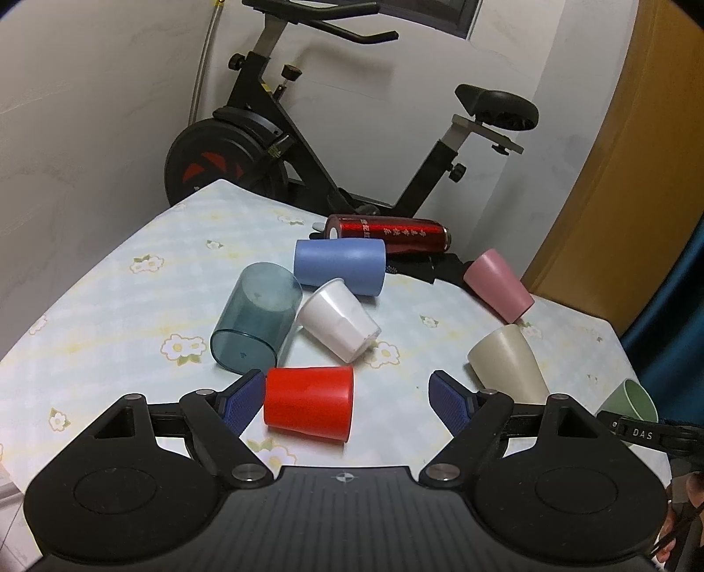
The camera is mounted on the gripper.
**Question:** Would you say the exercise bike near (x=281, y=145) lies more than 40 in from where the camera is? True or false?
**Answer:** false

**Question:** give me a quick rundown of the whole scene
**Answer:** Several cups in different colors are lying on a table with a pale flowered cover, along with a shiny red cylinder near the back. An exercise bike stands behind the table against a light wall, with a blue curtain on the right. The black gripper's two fingers are open in the foreground.

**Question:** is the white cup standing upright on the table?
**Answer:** No, the white cup is lying on its side.

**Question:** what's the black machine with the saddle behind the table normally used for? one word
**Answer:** Exercise

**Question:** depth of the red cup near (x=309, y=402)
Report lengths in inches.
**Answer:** Roughly 9.0 in from the viewpoint.

